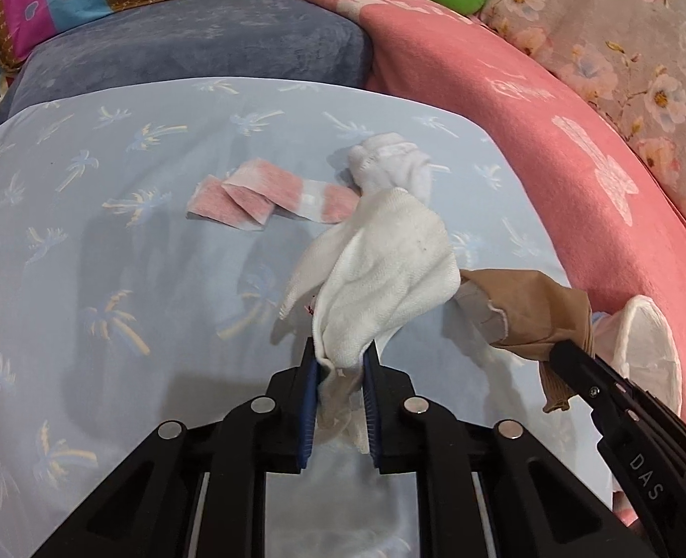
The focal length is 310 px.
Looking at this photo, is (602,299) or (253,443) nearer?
(253,443)

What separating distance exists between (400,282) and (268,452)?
6.7cm

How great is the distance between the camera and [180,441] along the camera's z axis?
6.1cm

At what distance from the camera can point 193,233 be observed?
18.4 centimetres

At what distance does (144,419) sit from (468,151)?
15.13 inches

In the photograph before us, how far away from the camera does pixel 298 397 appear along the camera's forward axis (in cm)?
8.3

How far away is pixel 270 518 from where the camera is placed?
0.122 m

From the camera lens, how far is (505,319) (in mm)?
150

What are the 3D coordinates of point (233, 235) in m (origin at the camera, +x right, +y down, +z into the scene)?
(-0.071, -0.028, 0.191)

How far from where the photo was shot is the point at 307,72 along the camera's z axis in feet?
1.651

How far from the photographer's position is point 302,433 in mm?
72

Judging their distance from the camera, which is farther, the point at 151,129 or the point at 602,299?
the point at 602,299

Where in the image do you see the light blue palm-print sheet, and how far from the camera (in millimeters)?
(85, 291), 146 millimeters

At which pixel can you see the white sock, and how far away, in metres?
(386, 281), 0.102 metres

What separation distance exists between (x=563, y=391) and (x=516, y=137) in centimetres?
38.4

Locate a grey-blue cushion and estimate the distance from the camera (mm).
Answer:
(195, 50), 340 mm

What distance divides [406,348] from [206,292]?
12.6cm

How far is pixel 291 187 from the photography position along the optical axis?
0.687 feet

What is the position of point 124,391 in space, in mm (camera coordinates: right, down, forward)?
(-120, 63, 131)

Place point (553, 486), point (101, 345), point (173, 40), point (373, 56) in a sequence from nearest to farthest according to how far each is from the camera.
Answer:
point (553, 486), point (101, 345), point (173, 40), point (373, 56)
